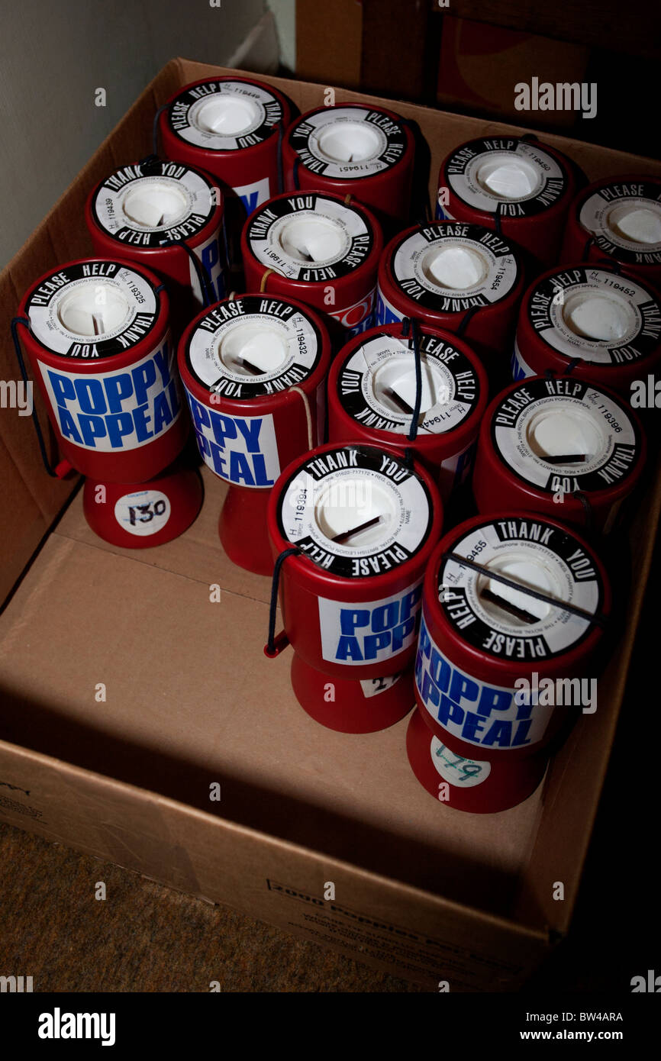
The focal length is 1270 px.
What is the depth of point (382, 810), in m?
0.819
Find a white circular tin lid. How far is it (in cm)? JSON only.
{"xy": [513, 606], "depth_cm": 70.2}
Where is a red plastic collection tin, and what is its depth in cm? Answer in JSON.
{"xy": [353, 570], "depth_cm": 69.6}
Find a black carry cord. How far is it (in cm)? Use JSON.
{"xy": [527, 590], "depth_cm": 67.9}
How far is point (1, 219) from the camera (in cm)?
87.5
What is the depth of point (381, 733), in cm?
84.8
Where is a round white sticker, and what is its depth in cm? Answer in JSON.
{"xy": [454, 266], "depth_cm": 84.3}
